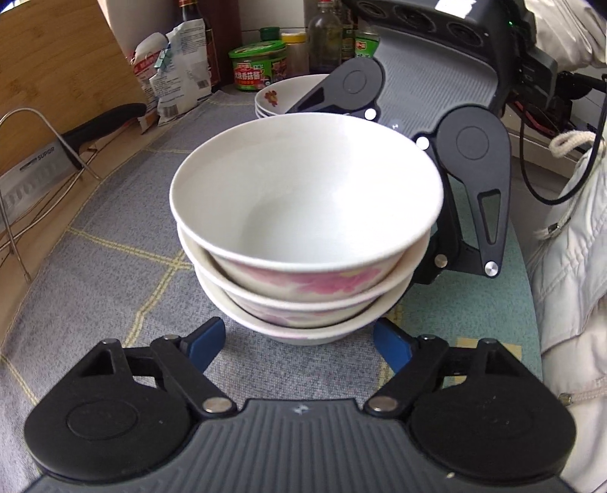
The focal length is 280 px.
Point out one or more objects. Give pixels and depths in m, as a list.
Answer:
- plates (280, 97): 0.320 m
- grey checked cloth (114, 273): 0.189 m

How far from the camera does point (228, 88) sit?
45.5cm

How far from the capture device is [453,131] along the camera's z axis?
0.385ft

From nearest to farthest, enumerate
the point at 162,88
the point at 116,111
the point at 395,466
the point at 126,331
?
the point at 395,466
the point at 126,331
the point at 116,111
the point at 162,88

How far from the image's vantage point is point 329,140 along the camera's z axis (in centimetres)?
14.4

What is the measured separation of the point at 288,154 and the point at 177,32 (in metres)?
0.368

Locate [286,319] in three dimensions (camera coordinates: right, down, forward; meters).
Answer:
(-0.005, 0.023, 0.098)

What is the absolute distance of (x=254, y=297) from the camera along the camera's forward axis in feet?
0.285

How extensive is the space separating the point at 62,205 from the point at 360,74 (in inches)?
13.92

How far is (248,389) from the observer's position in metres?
0.140

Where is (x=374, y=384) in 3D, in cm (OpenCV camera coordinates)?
(4.0, 7.0, 13.8)

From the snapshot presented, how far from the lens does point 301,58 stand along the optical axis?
0.440 metres

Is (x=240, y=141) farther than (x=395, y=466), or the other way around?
(x=240, y=141)

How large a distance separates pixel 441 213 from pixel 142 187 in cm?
27.7

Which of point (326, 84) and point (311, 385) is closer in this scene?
point (311, 385)

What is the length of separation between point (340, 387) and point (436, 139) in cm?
13.8

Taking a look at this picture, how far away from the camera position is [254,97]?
402 mm

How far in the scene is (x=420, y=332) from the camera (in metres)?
0.155
